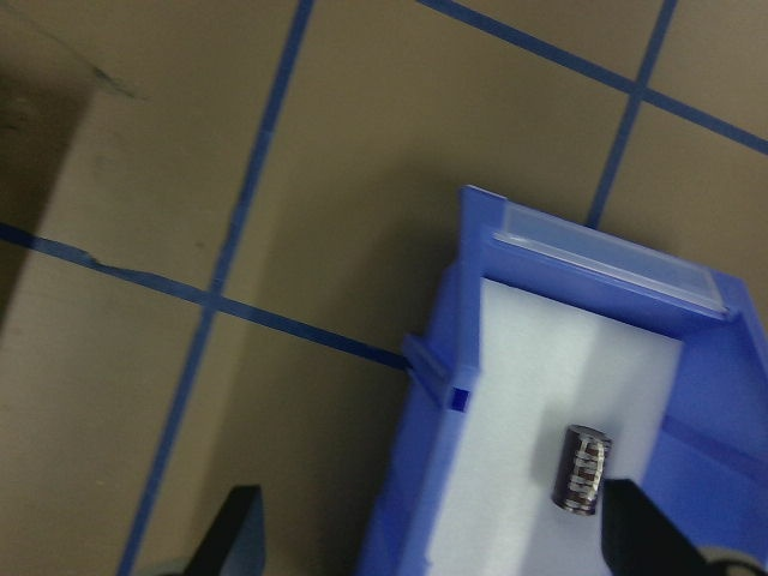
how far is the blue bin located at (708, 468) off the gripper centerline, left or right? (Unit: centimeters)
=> 19.1cm right, approximately.
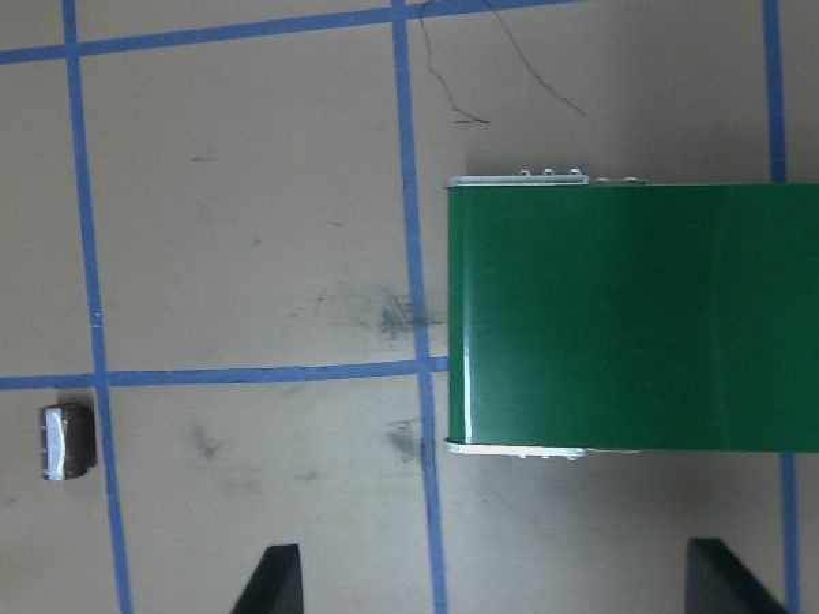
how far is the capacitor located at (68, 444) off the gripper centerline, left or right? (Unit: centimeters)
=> 27.9cm left, approximately.
